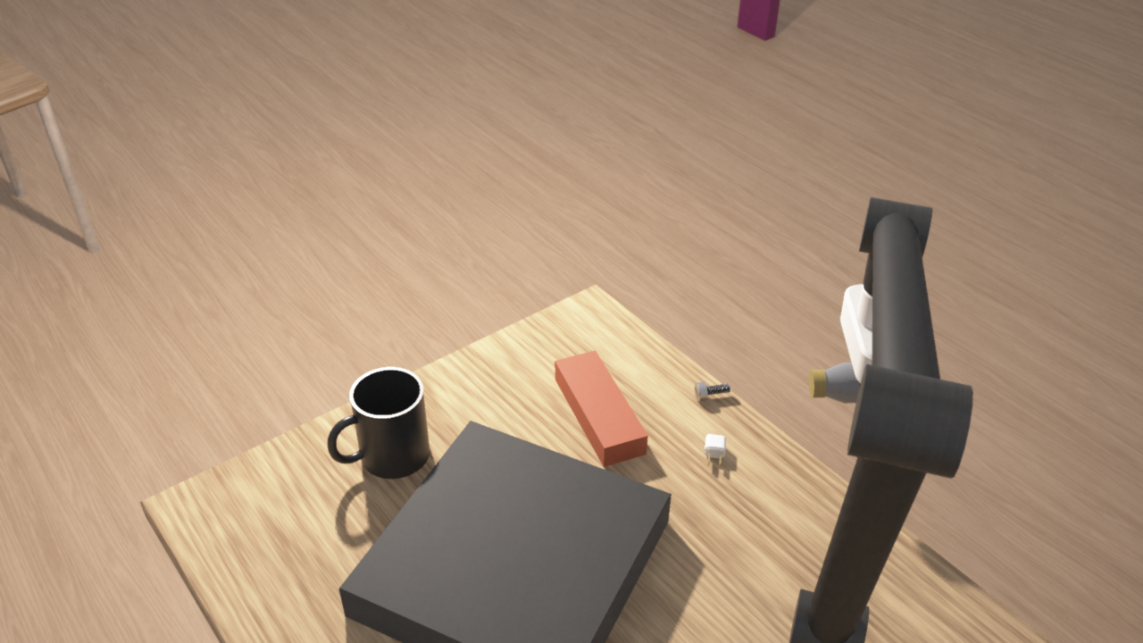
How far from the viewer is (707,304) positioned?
98.95 inches

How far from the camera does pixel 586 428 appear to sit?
1211 mm

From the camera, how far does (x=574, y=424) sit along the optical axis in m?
1.232

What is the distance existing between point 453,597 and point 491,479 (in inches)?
5.94

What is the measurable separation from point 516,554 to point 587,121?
91.03 inches

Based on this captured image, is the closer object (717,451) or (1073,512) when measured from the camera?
(717,451)

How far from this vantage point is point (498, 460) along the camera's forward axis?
112.5 centimetres

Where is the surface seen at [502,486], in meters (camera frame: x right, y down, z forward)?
(-0.072, 0.173, 1.097)

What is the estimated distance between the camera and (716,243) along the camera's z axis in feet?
8.882

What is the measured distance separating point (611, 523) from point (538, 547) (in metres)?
0.079

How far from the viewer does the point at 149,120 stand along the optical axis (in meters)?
3.169

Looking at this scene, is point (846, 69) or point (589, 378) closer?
point (589, 378)

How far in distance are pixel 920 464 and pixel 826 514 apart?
1.936 ft

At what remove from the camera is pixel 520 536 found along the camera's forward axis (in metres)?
1.047

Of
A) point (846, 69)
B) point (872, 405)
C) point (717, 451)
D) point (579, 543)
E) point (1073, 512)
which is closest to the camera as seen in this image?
point (872, 405)

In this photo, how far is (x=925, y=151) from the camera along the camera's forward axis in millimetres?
3069

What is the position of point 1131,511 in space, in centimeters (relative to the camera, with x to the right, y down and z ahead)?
(109.0, 36.9, 203.8)
